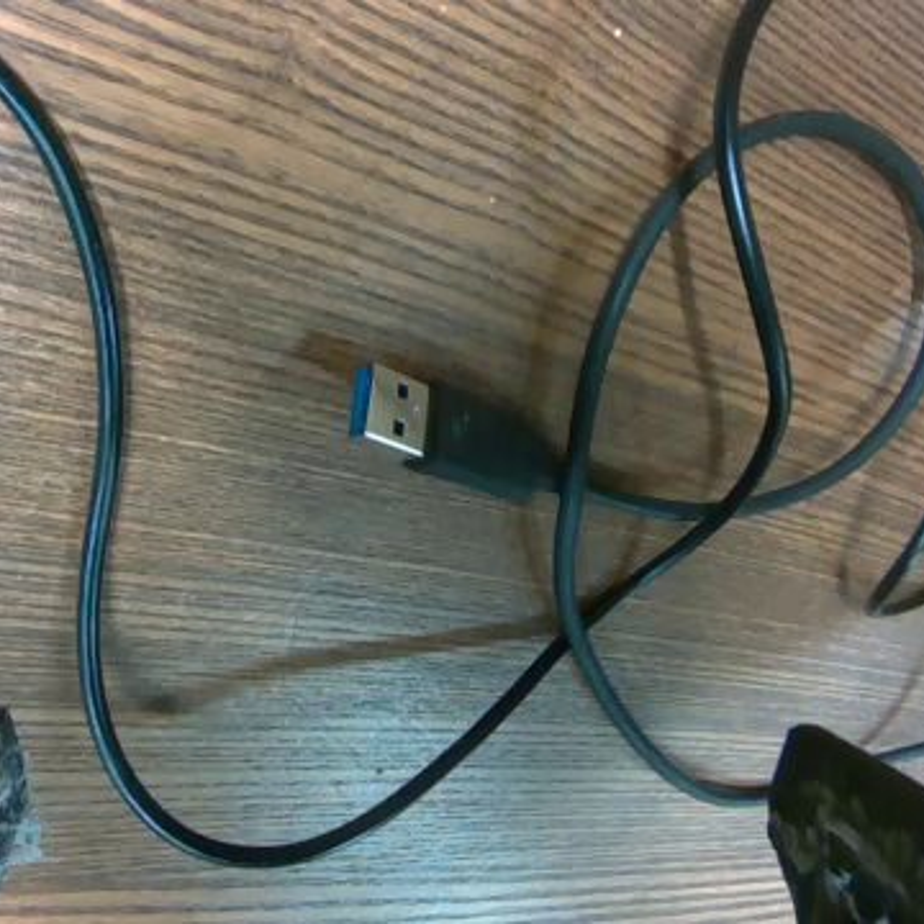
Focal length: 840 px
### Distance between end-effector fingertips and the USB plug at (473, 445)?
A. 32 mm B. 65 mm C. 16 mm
B

